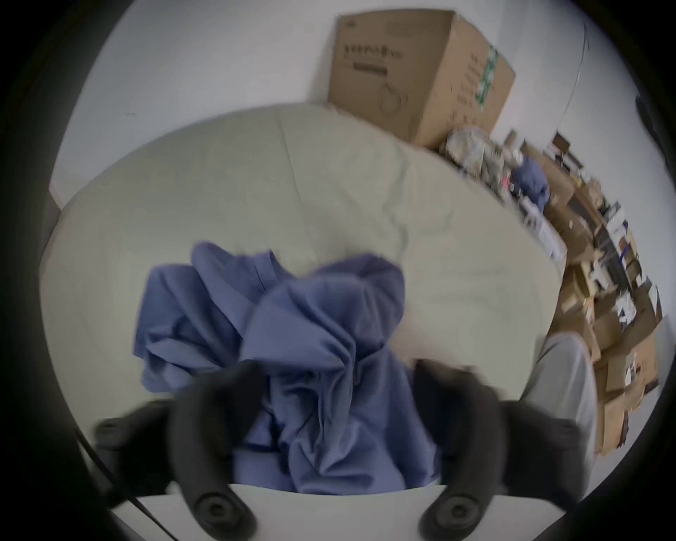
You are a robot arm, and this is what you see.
measured depth of the point at 260,230 (centimetres) = 24.6
closer: the point at 286,153 or the point at 406,119 = point at 286,153
camera-nearest of the point at 293,218 and the point at 431,108 = point at 293,218
sensor-to-point at 489,219 distance (centimetres) = 37.3
the point at 431,108–the point at 512,310 distance (centimetres) = 57.7
the point at 512,310 distance to camera (centimetres) = 24.5
straight-line distance the point at 260,230 to the point at 286,153 (centimetres) = 22.9
